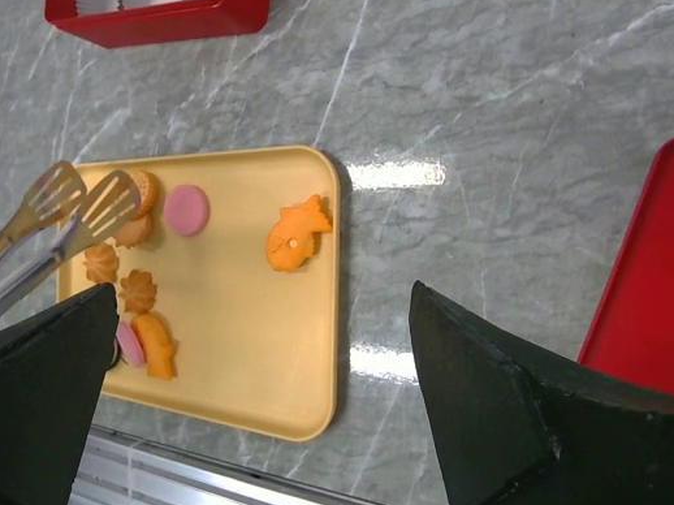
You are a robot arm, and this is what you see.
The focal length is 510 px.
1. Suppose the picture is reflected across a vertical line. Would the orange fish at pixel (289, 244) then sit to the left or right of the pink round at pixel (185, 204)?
Left.
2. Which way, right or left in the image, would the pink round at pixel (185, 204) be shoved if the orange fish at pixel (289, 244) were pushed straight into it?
Left.
